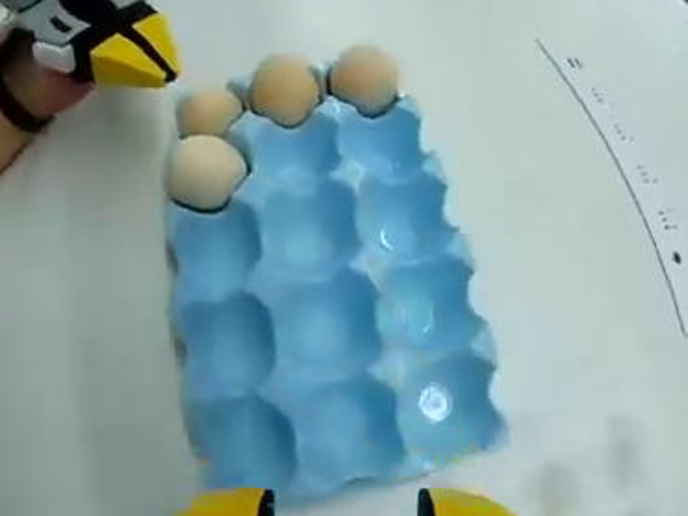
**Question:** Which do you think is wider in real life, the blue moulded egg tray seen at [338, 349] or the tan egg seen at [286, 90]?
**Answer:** the blue moulded egg tray

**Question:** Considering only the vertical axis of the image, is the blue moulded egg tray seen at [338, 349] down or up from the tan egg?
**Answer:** down

